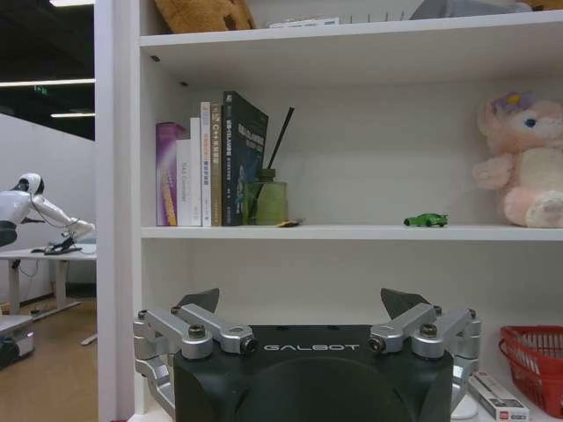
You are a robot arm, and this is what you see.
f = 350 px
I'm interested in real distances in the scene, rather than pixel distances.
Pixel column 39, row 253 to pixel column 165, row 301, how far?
3.02 metres
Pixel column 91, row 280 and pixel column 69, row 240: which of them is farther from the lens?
Pixel column 91, row 280 is further.
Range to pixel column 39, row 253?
It's roughly 3.05 metres from the lens.
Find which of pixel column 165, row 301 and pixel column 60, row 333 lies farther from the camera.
Pixel column 60, row 333.
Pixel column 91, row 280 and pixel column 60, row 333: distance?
It comes to 1.33 metres.
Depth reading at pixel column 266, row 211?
Pixel column 266, row 211 sits about 0.72 metres away.
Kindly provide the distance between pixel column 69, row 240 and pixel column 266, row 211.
~2.99 metres
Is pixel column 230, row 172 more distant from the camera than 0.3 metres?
yes
